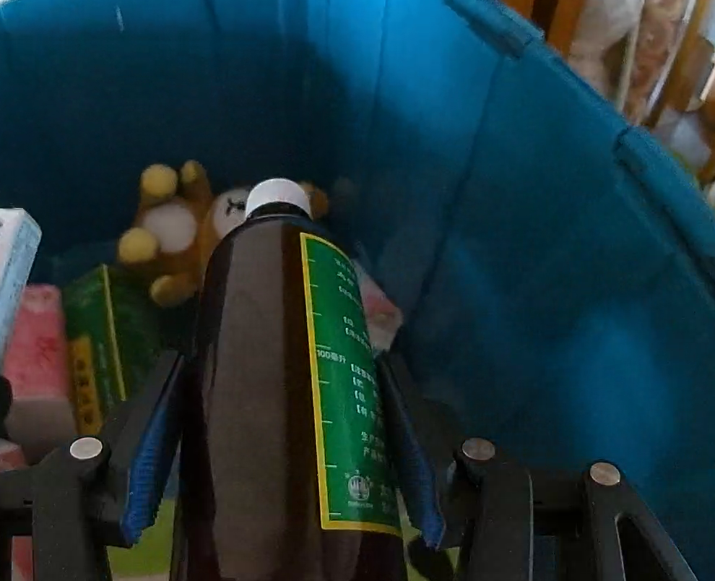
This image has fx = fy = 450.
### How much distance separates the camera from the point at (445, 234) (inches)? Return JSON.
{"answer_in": 9.4}

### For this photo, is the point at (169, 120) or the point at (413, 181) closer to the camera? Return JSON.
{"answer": "point at (413, 181)"}

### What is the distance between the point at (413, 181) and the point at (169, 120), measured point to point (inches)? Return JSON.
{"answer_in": 9.3}

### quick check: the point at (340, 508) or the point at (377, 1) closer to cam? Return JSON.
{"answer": "point at (340, 508)"}

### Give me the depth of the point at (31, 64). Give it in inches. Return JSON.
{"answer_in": 10.0}

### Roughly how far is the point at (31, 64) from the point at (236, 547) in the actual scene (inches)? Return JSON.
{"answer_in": 14.8}

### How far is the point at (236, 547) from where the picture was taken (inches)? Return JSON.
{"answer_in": 3.0}

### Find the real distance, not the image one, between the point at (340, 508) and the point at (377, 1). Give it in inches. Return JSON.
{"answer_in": 10.2}

